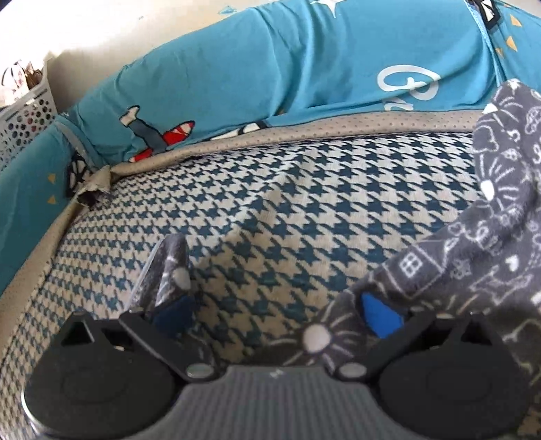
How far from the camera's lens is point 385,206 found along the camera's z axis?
18.2 cm

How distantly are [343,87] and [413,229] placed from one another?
190 millimetres

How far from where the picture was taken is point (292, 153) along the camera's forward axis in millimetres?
266

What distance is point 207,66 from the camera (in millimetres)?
288

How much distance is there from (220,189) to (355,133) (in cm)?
15.2

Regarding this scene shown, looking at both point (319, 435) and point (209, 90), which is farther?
point (209, 90)

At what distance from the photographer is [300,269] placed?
17.0 cm

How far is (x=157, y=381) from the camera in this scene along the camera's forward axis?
5.2 cm

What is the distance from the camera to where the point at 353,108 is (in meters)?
0.262

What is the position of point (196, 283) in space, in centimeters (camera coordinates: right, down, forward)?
(-5.5, 4.7, 18.1)

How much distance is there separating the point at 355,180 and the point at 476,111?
19.2cm

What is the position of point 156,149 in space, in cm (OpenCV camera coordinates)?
(-17.9, -11.2, 37.0)

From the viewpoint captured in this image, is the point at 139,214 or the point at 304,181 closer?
the point at 304,181

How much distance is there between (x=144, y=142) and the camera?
369mm

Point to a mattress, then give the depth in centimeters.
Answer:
(270, 189), 22.2 centimeters

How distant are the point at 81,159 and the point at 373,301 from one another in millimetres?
515

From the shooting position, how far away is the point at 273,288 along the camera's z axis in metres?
0.165

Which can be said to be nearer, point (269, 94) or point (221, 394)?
point (221, 394)
